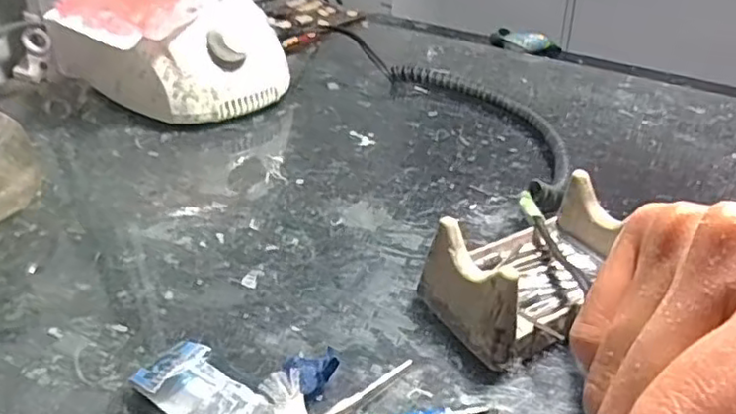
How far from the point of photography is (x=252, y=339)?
28.4 centimetres

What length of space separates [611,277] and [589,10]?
0.787m

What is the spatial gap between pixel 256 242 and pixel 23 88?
0.938 ft

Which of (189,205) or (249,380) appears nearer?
(249,380)

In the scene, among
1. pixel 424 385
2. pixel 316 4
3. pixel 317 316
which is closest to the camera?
pixel 424 385

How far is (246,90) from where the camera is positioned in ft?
1.486

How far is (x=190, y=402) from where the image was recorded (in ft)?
0.828

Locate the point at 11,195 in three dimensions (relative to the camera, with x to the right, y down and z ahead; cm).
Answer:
(-19.2, -0.6, 36.8)

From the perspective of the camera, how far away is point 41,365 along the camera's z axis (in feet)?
0.897

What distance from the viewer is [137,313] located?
11.80 inches

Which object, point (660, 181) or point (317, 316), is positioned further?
point (660, 181)

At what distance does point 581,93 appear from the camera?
1.641ft

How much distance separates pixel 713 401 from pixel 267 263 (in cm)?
24.9

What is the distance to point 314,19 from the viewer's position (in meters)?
0.634

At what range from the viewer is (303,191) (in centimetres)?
38.3

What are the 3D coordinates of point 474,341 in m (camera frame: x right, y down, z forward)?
(0.045, 0.057, 0.268)

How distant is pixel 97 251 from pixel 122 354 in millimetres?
82

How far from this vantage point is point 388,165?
409mm

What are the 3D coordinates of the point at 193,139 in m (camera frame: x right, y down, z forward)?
(-0.115, -0.044, 0.440)

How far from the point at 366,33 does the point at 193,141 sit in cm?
25.7

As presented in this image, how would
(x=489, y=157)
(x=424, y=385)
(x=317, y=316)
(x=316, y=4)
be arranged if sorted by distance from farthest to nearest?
(x=316, y=4) → (x=489, y=157) → (x=317, y=316) → (x=424, y=385)

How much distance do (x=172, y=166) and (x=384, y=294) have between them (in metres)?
0.179
